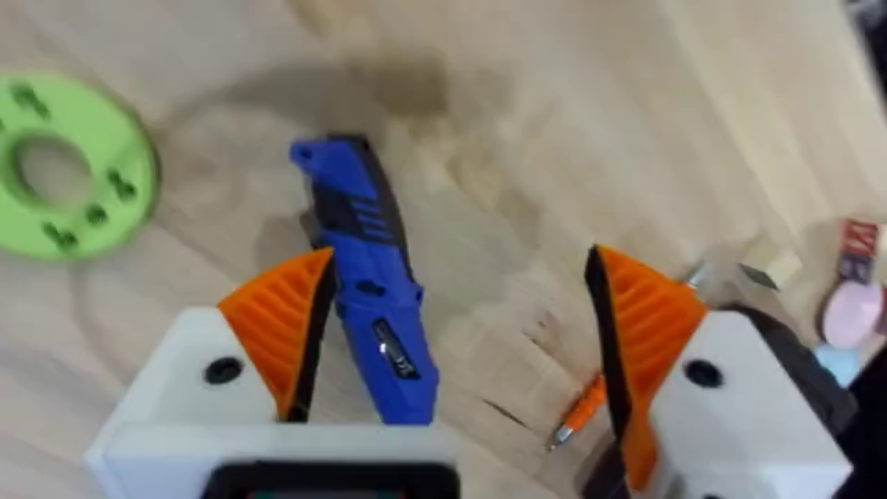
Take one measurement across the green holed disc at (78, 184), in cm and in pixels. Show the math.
Real size ≈ 8.9 cm
Edges: (78, 82), (78, 258)
Apparent size = 258 - 82 = 176 px
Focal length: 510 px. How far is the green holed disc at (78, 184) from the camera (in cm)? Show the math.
Distance from the camera = focal length × real size / apparent size = 510 × 8.9 / 176 = 25.8 cm
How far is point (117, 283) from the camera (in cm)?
29.1
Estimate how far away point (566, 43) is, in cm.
33.9
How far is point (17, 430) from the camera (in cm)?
29.6
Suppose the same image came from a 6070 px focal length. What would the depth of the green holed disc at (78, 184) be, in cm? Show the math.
Distance from the camera = focal length × real size / apparent size = 6070 × 8.9 / 176 = 306.9 cm
